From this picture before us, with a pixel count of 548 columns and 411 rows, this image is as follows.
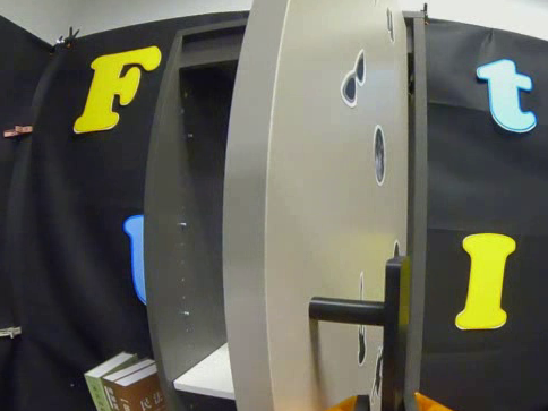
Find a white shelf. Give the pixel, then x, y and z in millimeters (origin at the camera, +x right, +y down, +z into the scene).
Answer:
[211,374], at (-122, 308, 552)

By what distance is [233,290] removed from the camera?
0.12m

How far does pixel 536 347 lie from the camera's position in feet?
2.88

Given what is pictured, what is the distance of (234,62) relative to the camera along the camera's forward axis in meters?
0.55

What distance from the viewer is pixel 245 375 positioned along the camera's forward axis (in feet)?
0.37

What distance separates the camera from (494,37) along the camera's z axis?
0.96m

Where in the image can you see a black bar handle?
[388,349]

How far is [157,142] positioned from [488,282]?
3.186 ft

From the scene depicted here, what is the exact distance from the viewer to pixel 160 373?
0.50 meters

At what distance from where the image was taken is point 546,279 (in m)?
0.89

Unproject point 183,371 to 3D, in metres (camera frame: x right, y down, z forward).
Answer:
(-0.167, 0.300, 0.546)

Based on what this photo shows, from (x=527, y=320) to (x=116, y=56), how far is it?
1.64 meters

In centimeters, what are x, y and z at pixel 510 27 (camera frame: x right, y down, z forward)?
(75.5, -76.1, 97.5)

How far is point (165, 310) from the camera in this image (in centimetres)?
52.8

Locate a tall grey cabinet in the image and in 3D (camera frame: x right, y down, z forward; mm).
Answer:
(183,246), at (-152, 73, 604)

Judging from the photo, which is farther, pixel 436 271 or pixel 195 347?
pixel 436 271

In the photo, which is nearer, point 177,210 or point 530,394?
point 177,210

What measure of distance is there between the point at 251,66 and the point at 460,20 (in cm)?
128.1

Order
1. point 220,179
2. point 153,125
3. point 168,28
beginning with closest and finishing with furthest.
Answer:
point 153,125 → point 220,179 → point 168,28

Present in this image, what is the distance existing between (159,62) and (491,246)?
3.868ft
